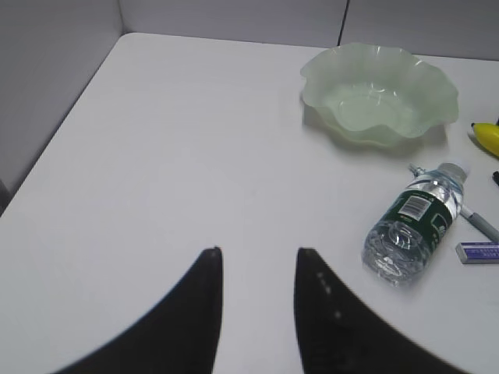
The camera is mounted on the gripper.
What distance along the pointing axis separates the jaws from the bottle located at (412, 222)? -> I'd say 22.9 centimetres.
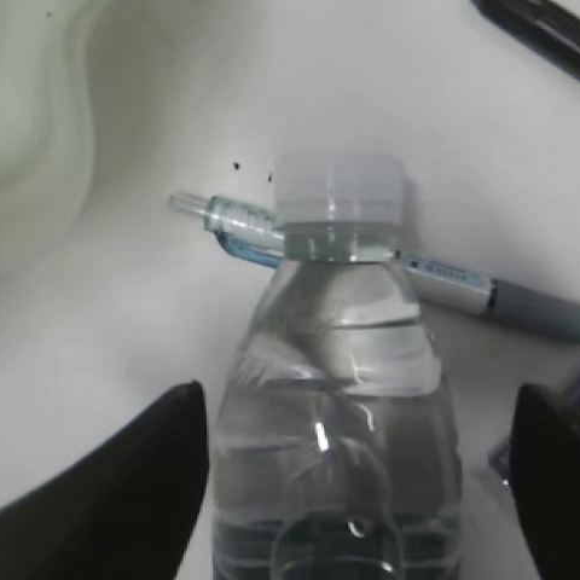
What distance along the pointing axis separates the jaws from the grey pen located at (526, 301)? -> I'd say 5.3 centimetres.
